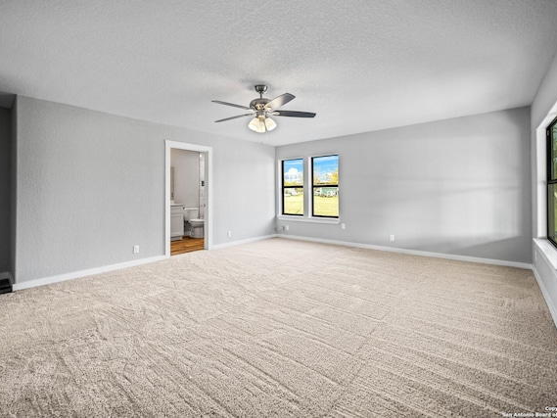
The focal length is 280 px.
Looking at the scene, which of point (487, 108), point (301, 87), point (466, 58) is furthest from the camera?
point (487, 108)

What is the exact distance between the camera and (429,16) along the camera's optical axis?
204 cm

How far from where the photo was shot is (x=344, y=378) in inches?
70.4

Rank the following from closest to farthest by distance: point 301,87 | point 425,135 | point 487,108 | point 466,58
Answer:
point 466,58
point 301,87
point 487,108
point 425,135

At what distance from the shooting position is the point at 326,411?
1505 mm

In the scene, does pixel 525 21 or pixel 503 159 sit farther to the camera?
pixel 503 159

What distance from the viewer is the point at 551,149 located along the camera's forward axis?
3.43 m

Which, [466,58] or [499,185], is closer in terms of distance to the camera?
[466,58]

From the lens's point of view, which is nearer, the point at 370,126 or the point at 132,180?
the point at 132,180

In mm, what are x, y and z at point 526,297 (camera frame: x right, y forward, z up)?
(2722, 3155, -969)

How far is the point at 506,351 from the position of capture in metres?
2.08

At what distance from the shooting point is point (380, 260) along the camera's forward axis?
485cm

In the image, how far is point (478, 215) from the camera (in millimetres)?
4680

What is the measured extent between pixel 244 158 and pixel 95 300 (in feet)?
14.1

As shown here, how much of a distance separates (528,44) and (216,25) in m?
2.59

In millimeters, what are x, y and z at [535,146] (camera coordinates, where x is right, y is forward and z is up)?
(3347, 3734, 816)

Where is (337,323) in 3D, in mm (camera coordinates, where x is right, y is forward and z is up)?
(524, 2537, -1026)

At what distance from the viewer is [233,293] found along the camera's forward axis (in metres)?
3.32

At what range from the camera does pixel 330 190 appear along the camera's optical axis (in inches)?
261

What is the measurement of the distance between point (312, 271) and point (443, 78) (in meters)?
2.93

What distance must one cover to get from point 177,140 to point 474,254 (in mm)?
5551

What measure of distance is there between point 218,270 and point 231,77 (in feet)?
8.90

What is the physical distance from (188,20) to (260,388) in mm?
2537
